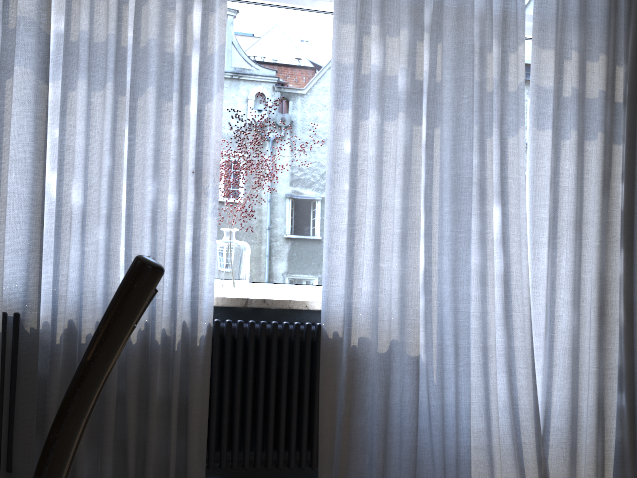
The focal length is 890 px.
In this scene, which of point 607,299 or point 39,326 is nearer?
point 39,326

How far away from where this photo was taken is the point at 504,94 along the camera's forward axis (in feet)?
12.4

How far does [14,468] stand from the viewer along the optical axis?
3324mm

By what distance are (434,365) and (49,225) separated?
63.0 inches

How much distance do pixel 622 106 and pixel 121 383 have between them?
244cm

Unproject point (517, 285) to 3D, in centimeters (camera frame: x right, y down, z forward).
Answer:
(84, 20, 370)

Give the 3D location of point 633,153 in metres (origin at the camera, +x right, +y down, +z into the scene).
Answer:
(1.40, -0.38, 3.89)

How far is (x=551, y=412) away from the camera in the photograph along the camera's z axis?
3.71 metres

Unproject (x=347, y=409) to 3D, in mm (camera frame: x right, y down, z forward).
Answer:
(116, 687, 3536)

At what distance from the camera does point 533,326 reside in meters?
3.77

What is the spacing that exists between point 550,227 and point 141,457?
1946 millimetres

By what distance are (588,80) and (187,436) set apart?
228 centimetres

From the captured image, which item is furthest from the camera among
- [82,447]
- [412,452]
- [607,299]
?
[607,299]

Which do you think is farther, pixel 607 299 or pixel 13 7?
pixel 607 299

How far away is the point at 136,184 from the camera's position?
3449 mm

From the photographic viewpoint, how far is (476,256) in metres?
3.72

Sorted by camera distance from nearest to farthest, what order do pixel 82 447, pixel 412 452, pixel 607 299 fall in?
pixel 82 447, pixel 412 452, pixel 607 299

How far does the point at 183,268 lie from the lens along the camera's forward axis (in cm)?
346

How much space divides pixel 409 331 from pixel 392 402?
304mm

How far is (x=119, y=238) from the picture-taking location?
3.42m

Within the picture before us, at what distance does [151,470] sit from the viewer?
3368 mm

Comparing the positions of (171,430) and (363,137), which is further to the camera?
(363,137)

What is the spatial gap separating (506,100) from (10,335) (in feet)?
7.24
